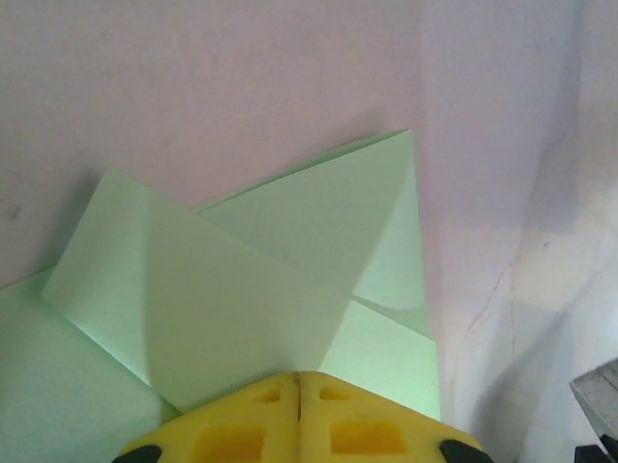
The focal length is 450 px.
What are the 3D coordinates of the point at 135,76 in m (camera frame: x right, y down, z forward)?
(-0.026, -0.023, 0.065)

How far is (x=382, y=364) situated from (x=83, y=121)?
8.8cm

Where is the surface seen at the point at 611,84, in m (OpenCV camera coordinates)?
(0.160, -0.078, 0.240)

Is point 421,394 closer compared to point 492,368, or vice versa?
point 421,394

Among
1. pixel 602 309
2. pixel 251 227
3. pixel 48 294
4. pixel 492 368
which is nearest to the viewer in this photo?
pixel 48 294

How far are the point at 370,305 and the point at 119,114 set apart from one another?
7.1cm

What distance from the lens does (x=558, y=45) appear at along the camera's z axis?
0.592ft

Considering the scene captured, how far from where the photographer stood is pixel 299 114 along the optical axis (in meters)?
0.089

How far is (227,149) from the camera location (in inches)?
3.06

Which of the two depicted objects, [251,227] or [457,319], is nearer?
[251,227]

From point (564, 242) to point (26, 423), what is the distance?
0.225 meters

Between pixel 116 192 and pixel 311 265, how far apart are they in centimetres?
4.3

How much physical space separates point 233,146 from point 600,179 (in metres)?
0.242

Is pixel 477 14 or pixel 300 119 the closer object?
pixel 300 119

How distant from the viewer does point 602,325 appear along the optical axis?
0.292m

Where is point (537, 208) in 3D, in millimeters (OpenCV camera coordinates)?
(93, -10, 186)

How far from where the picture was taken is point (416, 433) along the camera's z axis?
0.067m

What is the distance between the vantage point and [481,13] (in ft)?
0.440

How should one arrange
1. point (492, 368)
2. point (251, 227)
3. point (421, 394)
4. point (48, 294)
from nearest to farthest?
point (48, 294), point (251, 227), point (421, 394), point (492, 368)

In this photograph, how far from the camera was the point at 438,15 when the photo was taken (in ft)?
0.389

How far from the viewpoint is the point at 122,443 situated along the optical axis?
6.9cm

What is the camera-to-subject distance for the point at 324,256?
9.6 cm

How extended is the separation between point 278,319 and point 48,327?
4.1 centimetres
